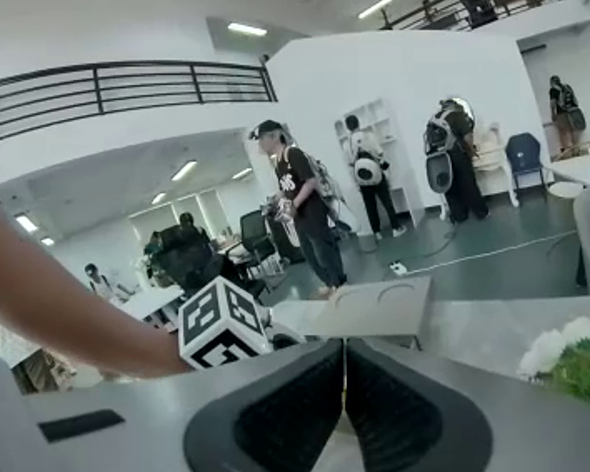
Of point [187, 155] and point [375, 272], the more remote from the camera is point [187, 155].
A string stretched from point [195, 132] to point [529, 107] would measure 15 feet.
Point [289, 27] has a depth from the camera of 17 feet.
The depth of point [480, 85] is 8 feet.
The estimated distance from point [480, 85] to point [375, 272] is 9 feet.
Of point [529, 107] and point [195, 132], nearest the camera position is point [529, 107].
